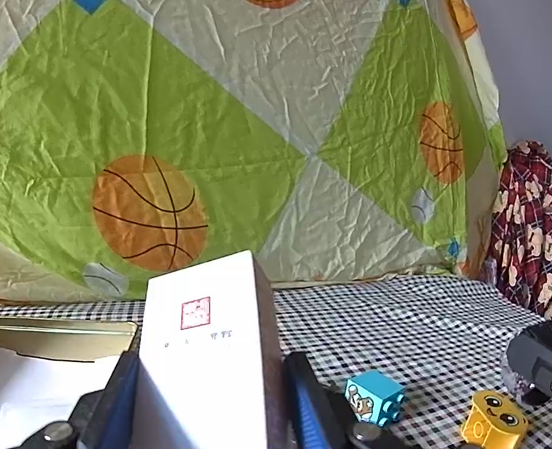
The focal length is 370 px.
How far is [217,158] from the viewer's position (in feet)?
1.62

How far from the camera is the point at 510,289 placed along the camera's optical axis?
71.6cm

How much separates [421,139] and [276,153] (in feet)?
1.00

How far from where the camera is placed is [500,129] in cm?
72.1

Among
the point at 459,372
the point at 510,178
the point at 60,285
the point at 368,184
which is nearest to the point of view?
the point at 459,372

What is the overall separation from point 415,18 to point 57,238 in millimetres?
747

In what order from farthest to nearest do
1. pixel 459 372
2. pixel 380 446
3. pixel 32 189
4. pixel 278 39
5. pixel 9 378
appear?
pixel 278 39 > pixel 32 189 > pixel 459 372 > pixel 9 378 > pixel 380 446

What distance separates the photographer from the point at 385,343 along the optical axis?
409mm

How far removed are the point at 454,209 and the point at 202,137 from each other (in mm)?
508

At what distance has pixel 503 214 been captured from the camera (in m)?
0.77

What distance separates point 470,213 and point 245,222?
543 millimetres

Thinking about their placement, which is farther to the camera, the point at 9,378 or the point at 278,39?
the point at 278,39

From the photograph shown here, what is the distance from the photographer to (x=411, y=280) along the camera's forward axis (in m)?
0.62

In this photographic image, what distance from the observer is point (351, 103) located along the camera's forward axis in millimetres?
575

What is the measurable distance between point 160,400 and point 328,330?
373 millimetres

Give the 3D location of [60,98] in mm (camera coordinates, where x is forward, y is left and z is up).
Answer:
(391, 264, 169)

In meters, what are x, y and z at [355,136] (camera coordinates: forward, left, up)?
(0.584, -0.132, 0.143)

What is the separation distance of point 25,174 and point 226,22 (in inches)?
13.64

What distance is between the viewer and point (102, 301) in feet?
1.59

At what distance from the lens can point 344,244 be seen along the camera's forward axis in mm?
599

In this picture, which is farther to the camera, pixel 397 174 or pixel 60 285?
pixel 397 174

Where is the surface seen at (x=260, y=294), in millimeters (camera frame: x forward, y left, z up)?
(113, 5, -22)
